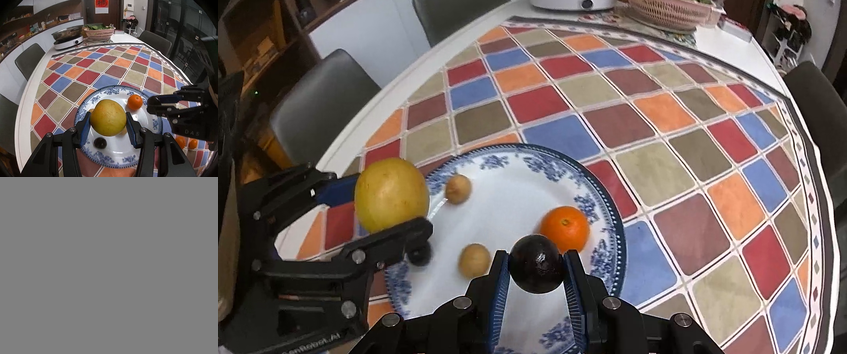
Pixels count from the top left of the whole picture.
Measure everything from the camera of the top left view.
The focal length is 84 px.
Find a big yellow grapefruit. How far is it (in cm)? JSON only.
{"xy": [108, 117], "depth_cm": 9.0}
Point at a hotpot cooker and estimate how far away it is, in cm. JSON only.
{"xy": [68, 41], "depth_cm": 45.8}
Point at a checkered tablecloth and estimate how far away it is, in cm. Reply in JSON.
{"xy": [95, 71], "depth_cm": 32.2}
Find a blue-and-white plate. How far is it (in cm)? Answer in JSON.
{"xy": [136, 156], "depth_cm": 13.3}
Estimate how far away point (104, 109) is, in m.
0.094
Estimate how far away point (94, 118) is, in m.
0.093
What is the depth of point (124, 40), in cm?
60.0
